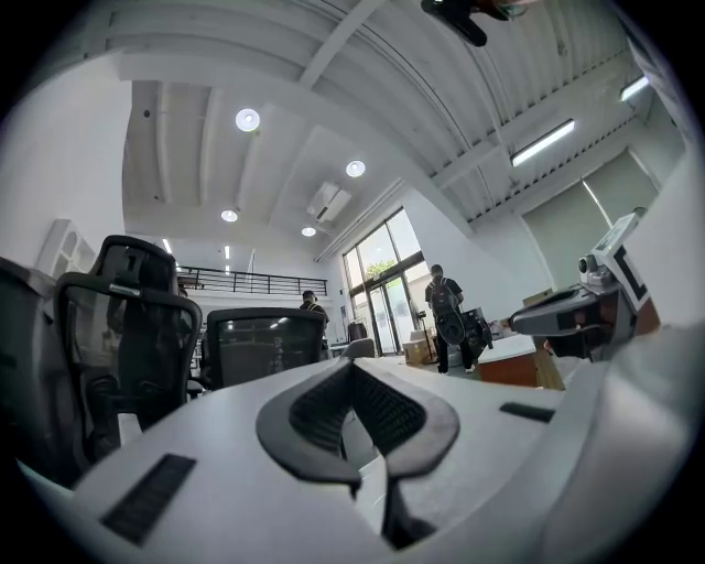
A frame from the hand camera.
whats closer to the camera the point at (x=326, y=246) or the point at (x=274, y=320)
The point at (x=274, y=320)
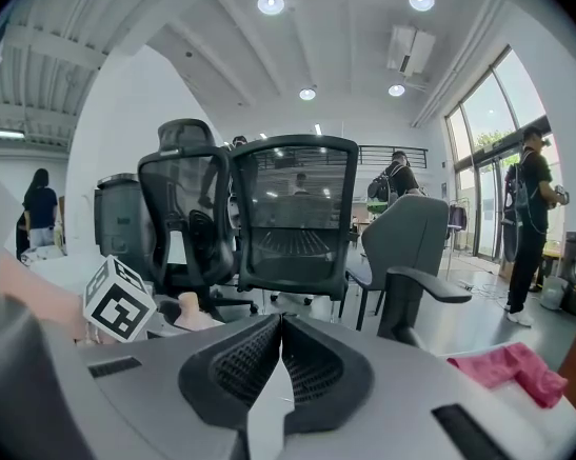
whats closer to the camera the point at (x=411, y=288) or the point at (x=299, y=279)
The point at (x=411, y=288)
